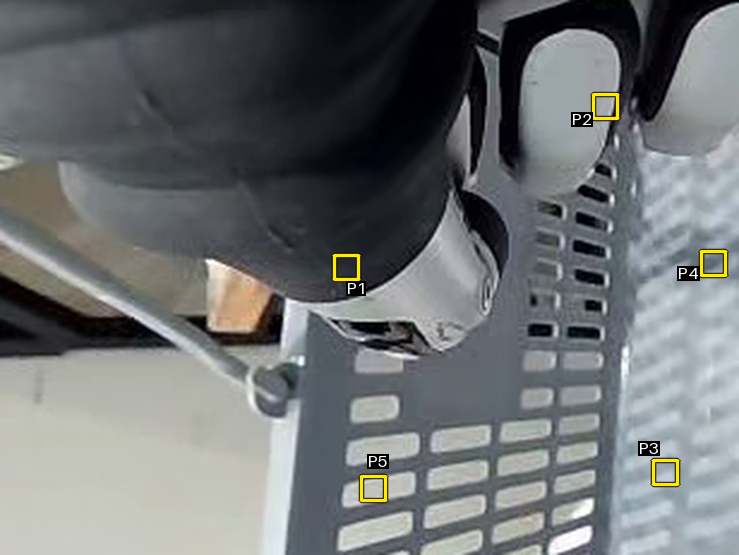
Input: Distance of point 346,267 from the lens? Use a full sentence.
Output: The distance from the camera to point 346,267 is 86 mm.
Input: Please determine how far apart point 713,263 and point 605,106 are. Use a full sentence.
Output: A string stretched from point 713,263 to point 605,106 would measure 240 mm.
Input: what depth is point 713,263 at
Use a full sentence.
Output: Along the camera's viewing axis, point 713,263 is 303 mm out.
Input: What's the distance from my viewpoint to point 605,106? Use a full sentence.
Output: From where the picture was taken, point 605,106 is about 93 mm away.
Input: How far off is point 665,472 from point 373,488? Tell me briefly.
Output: Straight-line distance, point 373,488 to point 665,472: 143 mm.
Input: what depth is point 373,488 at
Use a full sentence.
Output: The camera sees point 373,488 at a depth of 258 mm.
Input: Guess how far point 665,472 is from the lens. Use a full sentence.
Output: Point 665,472 has a depth from the camera of 315 mm.
